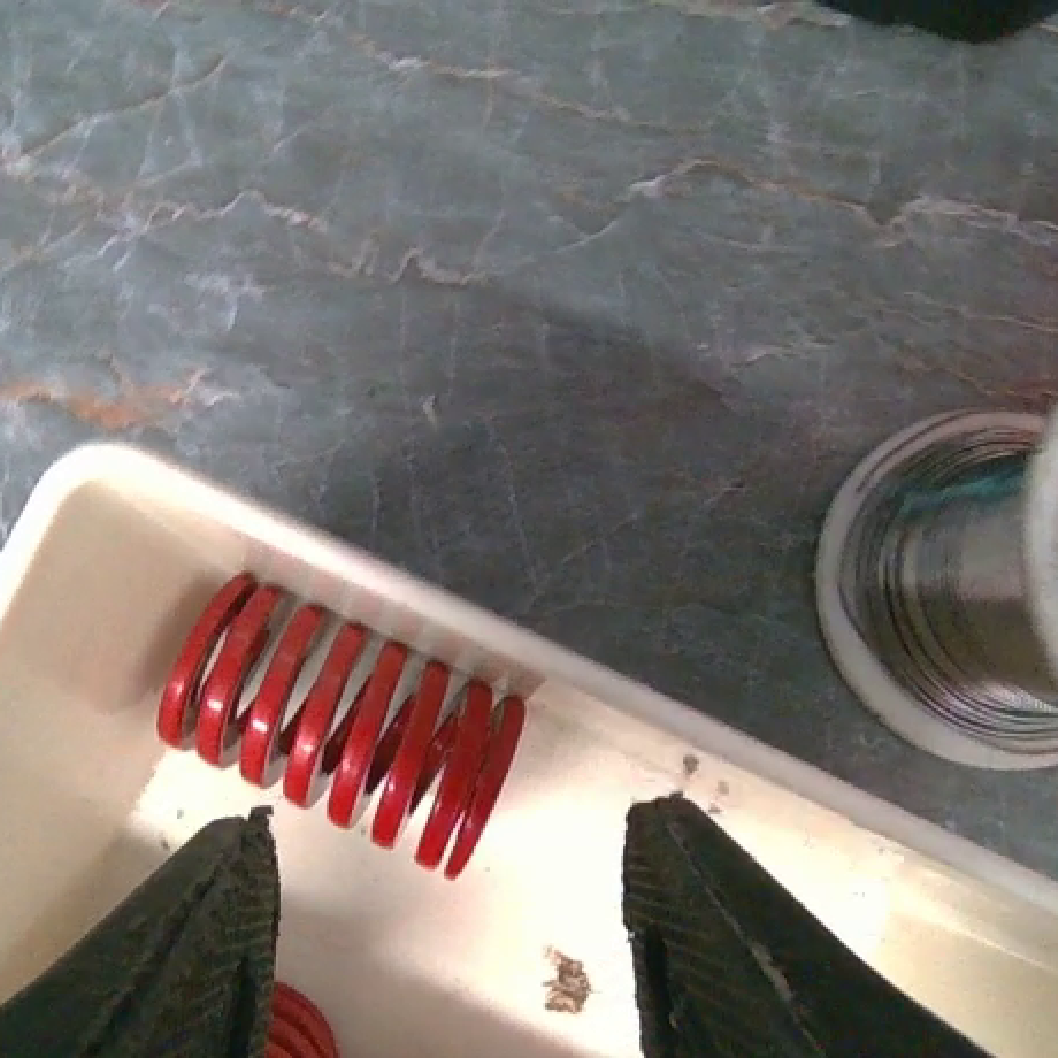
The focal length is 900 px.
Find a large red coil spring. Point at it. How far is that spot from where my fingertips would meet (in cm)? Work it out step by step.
Where the fingertips would meet: pixel (427, 856), depth ≈ 9.6 cm
Large red coil spring: pixel (274, 707), depth ≈ 12.6 cm
Forward = object depth - fingertip depth = 12.6 - 9.6 = 3.0 cm
Right of the fingertips ≈ -2.1 cm
Down from the fingertips ≈ -1.1 cm
Total distance = √(forward² + right² + down²) = √(3.0² + (-2.1)² + (-1.1)²) = 3.8 cm
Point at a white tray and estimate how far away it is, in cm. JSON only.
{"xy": [35, 799], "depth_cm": 11.6}
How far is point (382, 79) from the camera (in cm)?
17.2
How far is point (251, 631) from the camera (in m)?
0.13
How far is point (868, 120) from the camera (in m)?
0.17
